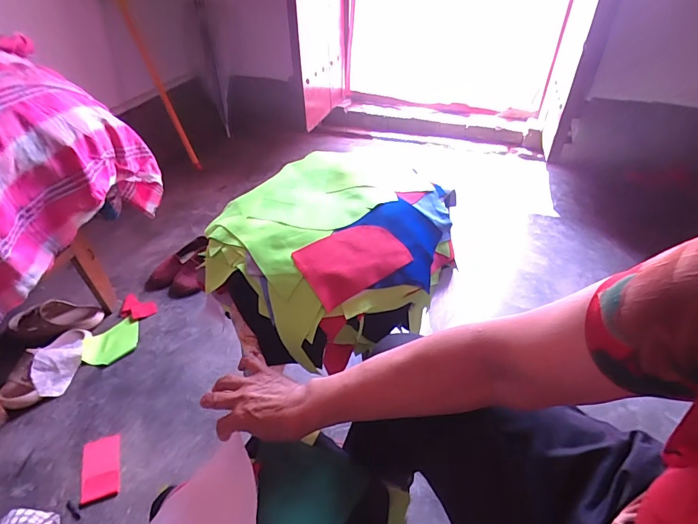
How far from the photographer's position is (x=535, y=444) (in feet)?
1.35

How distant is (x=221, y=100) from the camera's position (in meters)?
2.04

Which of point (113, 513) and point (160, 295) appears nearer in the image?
point (113, 513)

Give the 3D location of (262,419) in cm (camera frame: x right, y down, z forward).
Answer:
(-9.4, 17.1, 45.8)

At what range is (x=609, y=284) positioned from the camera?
292 mm

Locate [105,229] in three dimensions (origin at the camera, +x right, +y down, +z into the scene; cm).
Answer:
(-85.3, -11.4, 147.5)

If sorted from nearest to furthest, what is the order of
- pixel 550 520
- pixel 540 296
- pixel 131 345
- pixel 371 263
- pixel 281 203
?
pixel 550 520
pixel 371 263
pixel 281 203
pixel 131 345
pixel 540 296

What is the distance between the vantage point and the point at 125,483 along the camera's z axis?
0.80m

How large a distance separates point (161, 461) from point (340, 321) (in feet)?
1.87

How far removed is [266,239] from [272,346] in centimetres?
14.4

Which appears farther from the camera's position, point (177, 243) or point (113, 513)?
point (177, 243)

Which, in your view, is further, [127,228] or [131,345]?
[127,228]

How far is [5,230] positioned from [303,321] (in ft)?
1.81

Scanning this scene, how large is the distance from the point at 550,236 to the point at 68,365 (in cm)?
141.0

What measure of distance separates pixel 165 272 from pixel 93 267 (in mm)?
189

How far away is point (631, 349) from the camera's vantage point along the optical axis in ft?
0.86

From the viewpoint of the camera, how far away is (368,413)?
0.43 metres

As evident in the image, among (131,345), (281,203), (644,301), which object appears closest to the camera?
(644,301)

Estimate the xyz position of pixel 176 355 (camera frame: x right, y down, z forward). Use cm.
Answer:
(-42.4, 22.8, 103.4)

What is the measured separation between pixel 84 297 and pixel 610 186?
1824 mm

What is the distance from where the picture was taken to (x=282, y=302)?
0.54 meters

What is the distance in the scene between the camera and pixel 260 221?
594 mm

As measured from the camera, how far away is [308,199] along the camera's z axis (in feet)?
2.10
